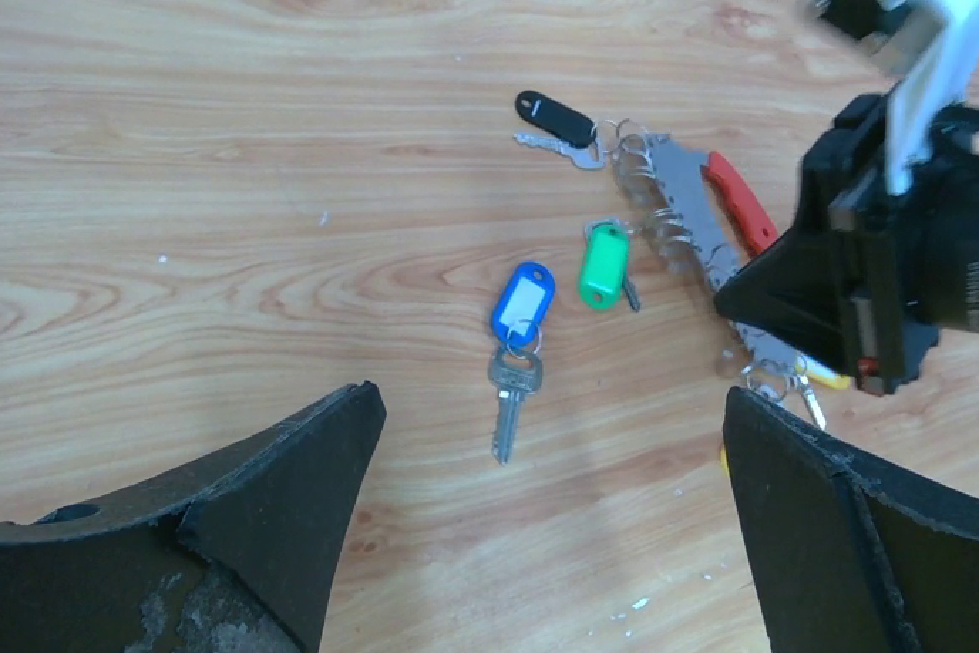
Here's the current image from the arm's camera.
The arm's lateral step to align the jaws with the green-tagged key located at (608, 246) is 3.1 centimetres to the right.
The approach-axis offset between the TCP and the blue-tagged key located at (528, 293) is 11.7 centimetres.
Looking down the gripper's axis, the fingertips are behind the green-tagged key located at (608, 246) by 15.0 centimetres.
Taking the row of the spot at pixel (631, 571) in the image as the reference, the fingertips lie above it.
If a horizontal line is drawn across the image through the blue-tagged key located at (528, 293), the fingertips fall below it.
